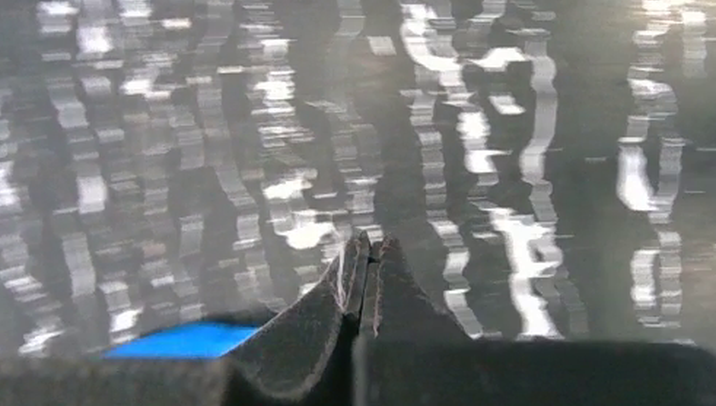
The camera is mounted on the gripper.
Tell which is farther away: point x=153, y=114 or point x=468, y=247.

In this photo, of point x=153, y=114 and point x=468, y=247, the more distant one is point x=153, y=114.

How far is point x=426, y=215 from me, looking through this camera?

The estimated depth of point x=426, y=215 from the camera is 31.5 centimeters.

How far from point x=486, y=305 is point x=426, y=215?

The 3D distance between point x=426, y=215 and point x=486, y=305 comes to 5.3 centimeters.

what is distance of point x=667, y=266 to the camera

From the viewpoint of this photo, point x=667, y=266 is 25.5 centimeters away.

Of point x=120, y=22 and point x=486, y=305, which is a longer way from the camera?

Of point x=120, y=22 and point x=486, y=305, the more distant from the viewpoint is point x=120, y=22.

